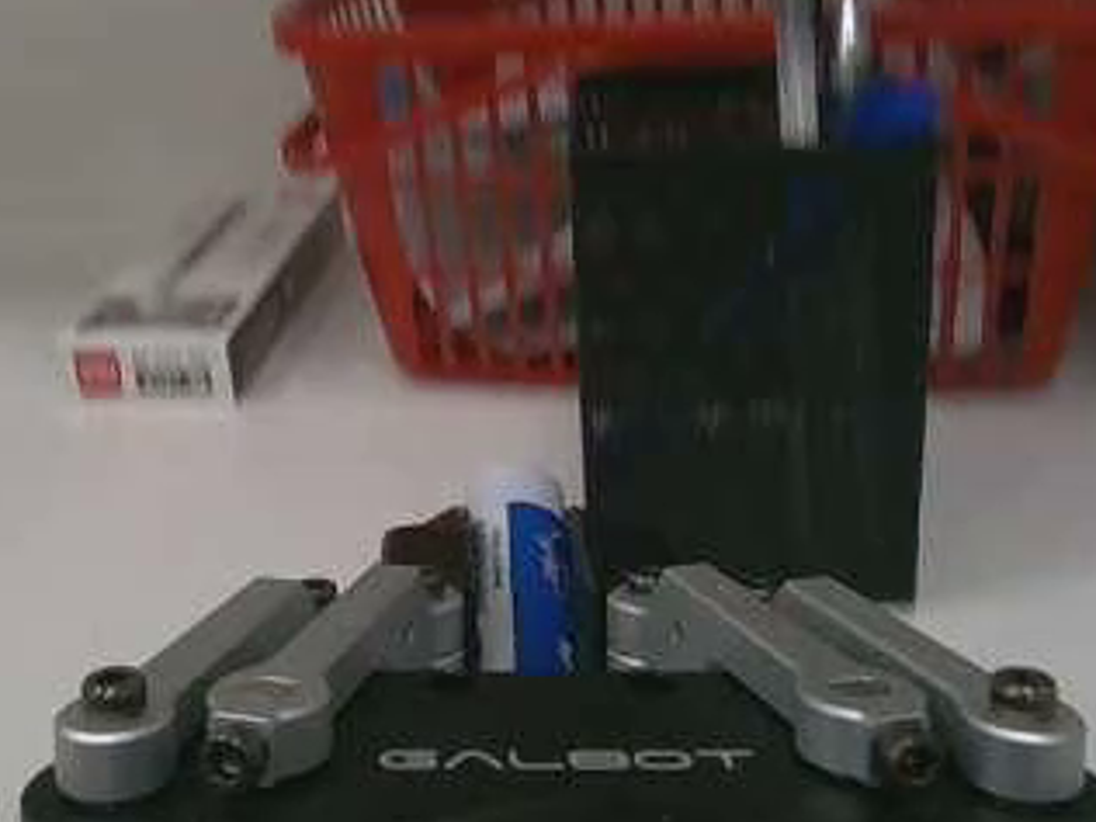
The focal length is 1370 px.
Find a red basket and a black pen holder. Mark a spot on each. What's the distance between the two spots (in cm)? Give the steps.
Red basket: pixel (705, 39), depth ≈ 33.1 cm
Black pen holder: pixel (747, 331), depth ≈ 27.7 cm
Difference in the image plane ≈ 6.7 cm
Depth difference = 33.1 - 27.7 = 5.4 cm
Total distance = √(difference in the image plane² + depth difference²) = √(6.7² + 5.4²) = 8.6 cm
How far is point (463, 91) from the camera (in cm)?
35.6
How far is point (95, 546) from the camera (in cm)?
35.2
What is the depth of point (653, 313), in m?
0.277
